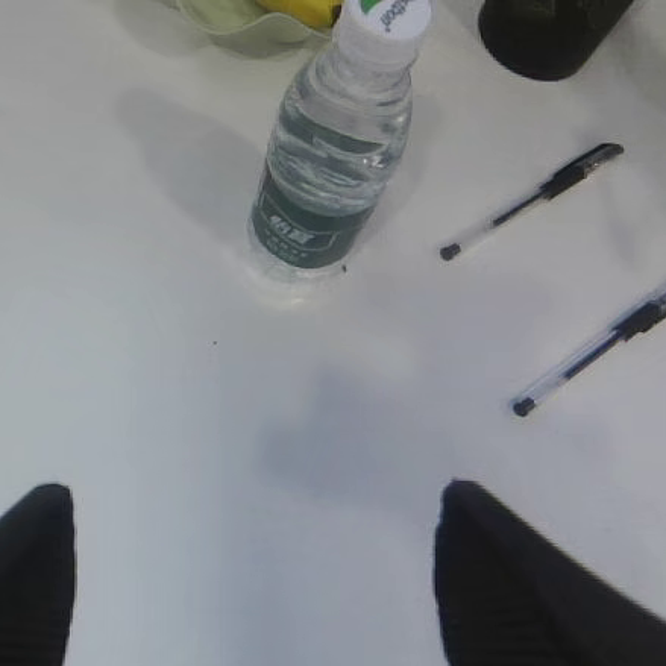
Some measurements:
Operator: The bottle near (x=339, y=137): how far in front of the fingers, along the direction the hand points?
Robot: 21.6 cm
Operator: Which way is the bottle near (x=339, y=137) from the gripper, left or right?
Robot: Right
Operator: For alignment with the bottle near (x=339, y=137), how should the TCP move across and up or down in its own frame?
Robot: Right: 3.6 cm / up: 4.0 cm
